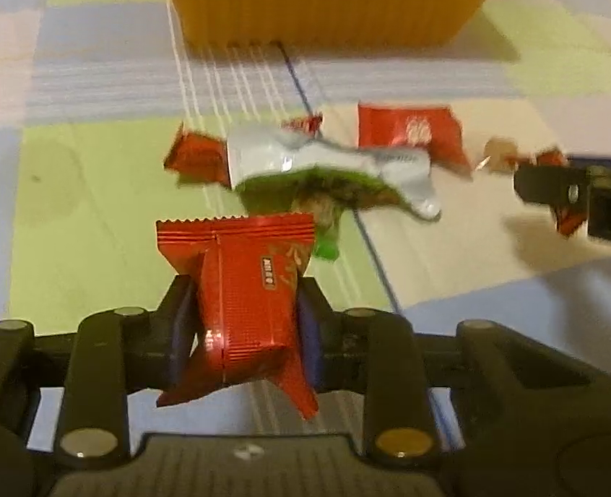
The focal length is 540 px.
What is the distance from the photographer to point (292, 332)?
136mm

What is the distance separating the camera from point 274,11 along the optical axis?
33.8 cm

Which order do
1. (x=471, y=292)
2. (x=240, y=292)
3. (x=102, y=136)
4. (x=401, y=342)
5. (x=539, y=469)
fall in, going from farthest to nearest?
(x=102, y=136) → (x=471, y=292) → (x=240, y=292) → (x=401, y=342) → (x=539, y=469)

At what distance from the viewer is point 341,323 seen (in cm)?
11.0

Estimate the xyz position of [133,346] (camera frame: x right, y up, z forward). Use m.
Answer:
(-0.032, -0.019, 0.099)

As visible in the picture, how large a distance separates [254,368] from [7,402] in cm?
7.2

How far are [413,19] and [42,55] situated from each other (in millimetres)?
270

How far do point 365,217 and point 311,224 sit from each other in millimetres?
124

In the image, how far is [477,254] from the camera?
28.0 cm

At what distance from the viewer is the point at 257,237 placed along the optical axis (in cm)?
15.9

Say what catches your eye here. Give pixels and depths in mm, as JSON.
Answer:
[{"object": "red snack packet", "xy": [244, 293], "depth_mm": 141}]

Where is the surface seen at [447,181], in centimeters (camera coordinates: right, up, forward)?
(8.4, 3.7, 31.0)

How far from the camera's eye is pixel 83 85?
31.1cm

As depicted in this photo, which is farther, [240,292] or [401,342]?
[240,292]

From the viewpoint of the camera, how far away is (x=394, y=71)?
0.371m

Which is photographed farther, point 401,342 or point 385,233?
point 385,233

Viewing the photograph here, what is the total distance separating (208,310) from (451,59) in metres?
0.333

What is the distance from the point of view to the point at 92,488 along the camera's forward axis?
0.179 ft
